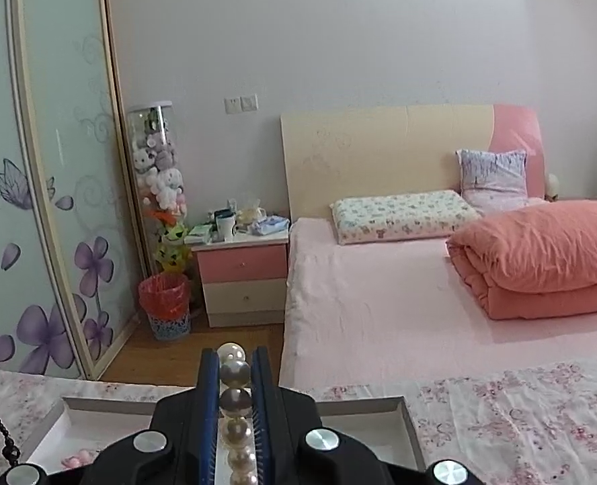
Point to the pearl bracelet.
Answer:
(240,445)

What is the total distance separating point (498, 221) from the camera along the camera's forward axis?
125.0 centimetres

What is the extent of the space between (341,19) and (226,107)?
80.5 centimetres

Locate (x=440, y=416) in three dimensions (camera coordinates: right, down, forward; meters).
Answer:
(0.137, 0.160, 0.350)

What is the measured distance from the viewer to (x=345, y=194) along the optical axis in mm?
2176

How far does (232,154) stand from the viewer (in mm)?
2222

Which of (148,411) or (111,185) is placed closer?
(148,411)

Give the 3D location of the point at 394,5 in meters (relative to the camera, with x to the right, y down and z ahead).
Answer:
(0.574, -1.297, 1.980)

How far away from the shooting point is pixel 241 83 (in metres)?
2.116

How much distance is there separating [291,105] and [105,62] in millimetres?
1065

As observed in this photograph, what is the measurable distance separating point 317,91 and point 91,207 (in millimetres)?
1305

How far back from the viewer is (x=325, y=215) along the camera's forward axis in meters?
2.205

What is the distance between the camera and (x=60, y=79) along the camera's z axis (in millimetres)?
1542

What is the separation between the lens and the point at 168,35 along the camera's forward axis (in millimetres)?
2031

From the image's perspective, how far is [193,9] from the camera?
78.42 inches

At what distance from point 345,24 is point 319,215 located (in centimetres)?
106.3

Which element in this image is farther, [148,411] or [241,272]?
[241,272]

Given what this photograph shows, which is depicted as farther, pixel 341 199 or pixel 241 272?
pixel 341 199
